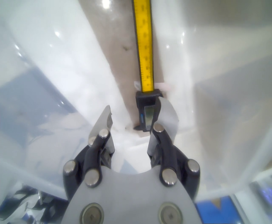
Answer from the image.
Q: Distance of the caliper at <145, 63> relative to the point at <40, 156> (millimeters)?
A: 147
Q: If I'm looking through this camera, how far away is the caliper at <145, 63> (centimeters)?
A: 10.7
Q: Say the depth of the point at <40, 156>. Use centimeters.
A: 10.3
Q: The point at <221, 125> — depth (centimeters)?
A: 15.9
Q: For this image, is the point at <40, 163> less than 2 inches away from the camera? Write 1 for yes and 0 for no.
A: 0
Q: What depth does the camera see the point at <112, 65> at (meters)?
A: 0.118
